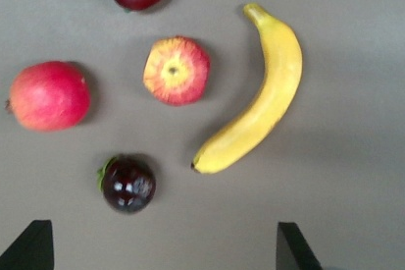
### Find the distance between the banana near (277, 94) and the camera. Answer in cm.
38.8

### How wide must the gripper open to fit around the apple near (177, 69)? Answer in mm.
61

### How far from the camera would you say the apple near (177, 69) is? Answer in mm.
367

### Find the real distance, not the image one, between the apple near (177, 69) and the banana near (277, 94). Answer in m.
0.106

